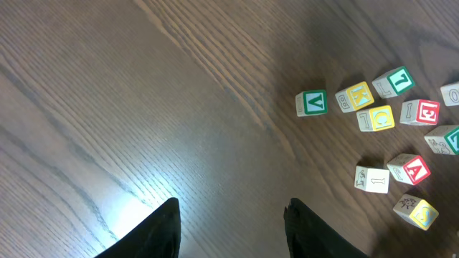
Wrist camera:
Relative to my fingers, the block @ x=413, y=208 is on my right.
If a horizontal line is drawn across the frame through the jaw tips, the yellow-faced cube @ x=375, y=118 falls above it.
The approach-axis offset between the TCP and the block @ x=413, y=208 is 15.4 cm.
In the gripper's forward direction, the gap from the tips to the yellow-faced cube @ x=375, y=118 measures 20.5 cm.
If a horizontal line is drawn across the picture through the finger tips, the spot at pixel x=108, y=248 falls below it.
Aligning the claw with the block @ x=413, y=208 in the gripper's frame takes 23.7 cm to the right and 15.3 cm down.
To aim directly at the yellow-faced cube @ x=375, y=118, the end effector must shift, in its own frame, down.
